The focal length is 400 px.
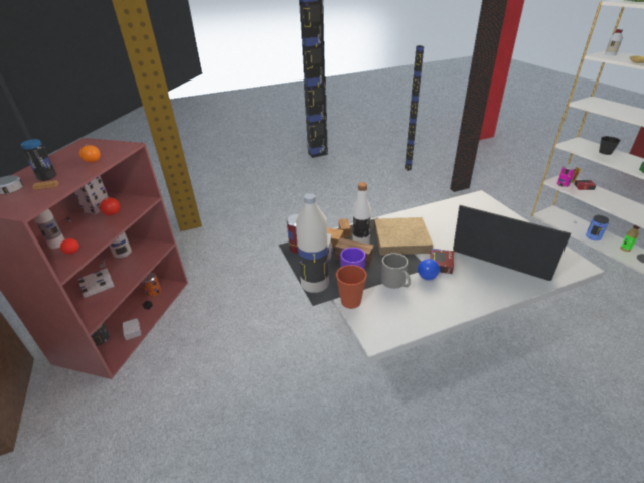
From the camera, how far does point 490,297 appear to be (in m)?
1.191

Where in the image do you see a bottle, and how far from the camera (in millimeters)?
(312, 246), 1130 millimeters

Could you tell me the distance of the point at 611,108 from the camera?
210.0 cm

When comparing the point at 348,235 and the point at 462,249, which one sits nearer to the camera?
the point at 462,249

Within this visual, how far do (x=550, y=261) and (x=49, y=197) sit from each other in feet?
5.297

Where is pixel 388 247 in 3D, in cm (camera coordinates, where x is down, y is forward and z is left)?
(1.8, 134.9, -22.3)

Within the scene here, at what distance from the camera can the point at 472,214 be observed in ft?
4.048

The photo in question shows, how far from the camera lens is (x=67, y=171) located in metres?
1.526

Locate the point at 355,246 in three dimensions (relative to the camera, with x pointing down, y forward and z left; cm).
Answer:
(1.5, 132.6, -11.1)

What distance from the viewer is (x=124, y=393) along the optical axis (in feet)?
5.450

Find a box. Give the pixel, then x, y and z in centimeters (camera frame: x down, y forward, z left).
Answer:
(443, 260), at (6.0, 129.3, -38.8)

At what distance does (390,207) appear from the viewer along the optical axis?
275.9 centimetres

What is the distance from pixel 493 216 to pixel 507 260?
0.169 metres

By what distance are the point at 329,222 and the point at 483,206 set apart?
3.917 feet

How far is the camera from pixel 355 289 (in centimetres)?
111.5

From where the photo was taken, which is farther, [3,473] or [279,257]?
[279,257]

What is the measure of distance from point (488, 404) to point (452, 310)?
65.9 centimetres

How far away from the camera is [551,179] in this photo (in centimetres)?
248.3
